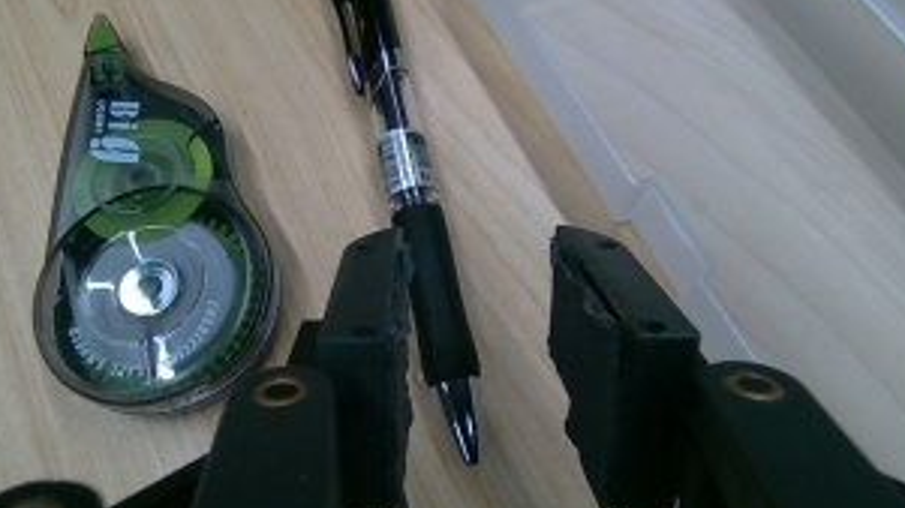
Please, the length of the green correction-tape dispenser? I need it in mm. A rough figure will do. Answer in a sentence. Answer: I'd guess 70 millimetres.
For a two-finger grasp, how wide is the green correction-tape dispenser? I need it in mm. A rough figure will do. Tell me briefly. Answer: About 46 millimetres.
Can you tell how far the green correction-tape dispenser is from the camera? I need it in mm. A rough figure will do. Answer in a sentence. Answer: It's 132 millimetres away.
